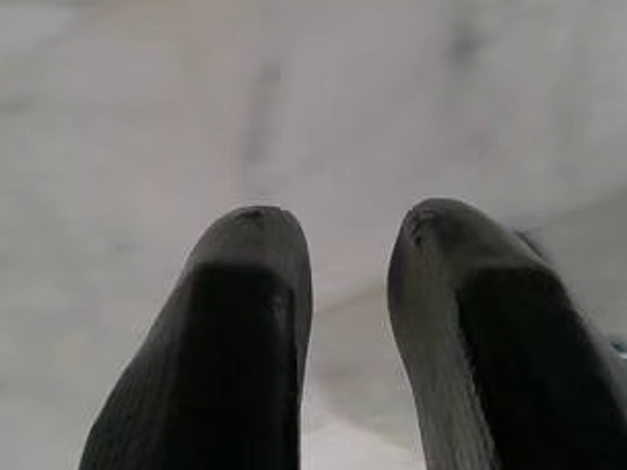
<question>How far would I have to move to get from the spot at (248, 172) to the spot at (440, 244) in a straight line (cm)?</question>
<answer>Estimated: 66.4cm.</answer>
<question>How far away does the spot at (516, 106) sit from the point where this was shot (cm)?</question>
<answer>It's 66.3cm away.</answer>
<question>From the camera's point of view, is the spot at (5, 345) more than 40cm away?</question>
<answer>Yes.</answer>
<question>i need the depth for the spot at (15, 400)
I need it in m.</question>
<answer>It's 0.797m away.</answer>
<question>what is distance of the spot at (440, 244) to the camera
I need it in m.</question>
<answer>0.084m from the camera.</answer>
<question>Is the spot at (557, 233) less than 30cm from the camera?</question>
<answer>No.</answer>
